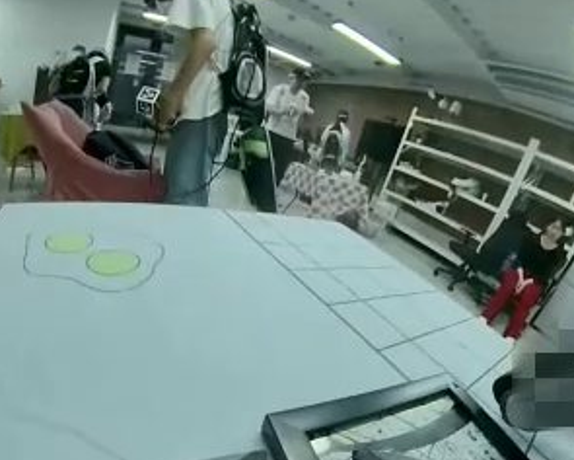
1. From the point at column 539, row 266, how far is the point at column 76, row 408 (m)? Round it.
Approximately 3.3 m.
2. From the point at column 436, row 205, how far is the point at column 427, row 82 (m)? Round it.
Approximately 2.1 m.
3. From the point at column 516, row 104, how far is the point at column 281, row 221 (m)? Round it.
Approximately 4.9 m.
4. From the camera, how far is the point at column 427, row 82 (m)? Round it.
Approximately 4.6 m.
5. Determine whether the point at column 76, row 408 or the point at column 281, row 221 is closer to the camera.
The point at column 76, row 408.
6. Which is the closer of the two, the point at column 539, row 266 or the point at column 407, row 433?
The point at column 407, row 433.
